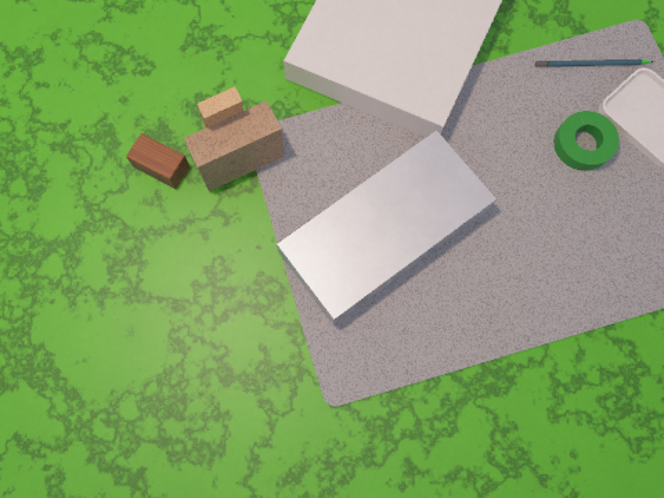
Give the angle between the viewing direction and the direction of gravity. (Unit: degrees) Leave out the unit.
15
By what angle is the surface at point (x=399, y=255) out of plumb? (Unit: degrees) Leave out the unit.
90
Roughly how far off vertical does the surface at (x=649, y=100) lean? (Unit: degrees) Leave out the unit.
90
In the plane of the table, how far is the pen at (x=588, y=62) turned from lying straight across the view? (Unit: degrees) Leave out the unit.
1
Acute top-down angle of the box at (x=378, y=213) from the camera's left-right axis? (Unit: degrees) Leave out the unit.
37
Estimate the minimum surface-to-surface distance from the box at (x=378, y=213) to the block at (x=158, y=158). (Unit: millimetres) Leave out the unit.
145
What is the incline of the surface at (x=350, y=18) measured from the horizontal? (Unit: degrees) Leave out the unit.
0
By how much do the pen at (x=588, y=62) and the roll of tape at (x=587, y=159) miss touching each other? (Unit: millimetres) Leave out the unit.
67
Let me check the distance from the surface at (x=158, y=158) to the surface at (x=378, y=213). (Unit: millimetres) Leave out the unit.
258
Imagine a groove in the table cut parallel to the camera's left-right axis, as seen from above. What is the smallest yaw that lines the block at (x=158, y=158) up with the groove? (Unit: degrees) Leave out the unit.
28
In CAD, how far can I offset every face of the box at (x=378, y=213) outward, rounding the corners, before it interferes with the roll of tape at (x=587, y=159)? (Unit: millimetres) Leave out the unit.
106
